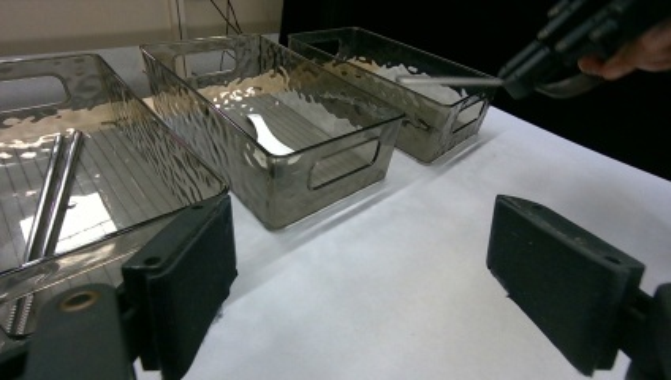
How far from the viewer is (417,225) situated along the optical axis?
32.1 centimetres

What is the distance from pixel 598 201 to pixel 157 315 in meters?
0.480

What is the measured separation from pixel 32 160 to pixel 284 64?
11.10 inches

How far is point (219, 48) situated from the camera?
0.434 meters

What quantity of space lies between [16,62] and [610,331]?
16.87 inches

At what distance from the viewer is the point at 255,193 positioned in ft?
0.921

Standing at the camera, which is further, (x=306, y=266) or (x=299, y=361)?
(x=306, y=266)

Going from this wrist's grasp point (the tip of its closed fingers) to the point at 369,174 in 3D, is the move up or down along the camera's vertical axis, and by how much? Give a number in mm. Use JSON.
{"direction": "up", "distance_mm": 23}

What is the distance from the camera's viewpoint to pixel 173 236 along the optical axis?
7.4 cm

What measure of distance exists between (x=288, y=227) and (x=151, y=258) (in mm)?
231

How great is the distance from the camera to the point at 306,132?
0.422 m

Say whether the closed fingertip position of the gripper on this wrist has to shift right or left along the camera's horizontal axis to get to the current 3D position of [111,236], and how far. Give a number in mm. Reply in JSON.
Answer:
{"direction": "left", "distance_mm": 119}

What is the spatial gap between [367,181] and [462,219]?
0.330ft

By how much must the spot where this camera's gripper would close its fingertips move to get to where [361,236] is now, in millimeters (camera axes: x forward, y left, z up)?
(187, -13, -33)

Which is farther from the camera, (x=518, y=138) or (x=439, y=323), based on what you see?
(x=518, y=138)

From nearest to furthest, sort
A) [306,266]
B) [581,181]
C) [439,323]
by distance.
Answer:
1. [439,323]
2. [306,266]
3. [581,181]

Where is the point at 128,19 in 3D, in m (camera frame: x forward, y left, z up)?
(1.255, 0.761, 0.629)

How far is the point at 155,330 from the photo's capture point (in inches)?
2.57

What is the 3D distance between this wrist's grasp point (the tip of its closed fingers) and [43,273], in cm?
15.0

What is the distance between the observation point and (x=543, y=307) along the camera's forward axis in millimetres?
78

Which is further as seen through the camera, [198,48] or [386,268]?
[198,48]

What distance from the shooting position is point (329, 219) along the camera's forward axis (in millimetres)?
312

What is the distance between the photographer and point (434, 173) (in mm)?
396

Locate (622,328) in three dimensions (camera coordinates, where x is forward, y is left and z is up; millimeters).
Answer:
(64, -54, -26)

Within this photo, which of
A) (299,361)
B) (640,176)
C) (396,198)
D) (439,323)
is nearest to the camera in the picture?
(299,361)

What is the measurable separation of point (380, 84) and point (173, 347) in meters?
0.377

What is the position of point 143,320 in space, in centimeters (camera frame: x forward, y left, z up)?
(6.5, 3.7, -2.5)
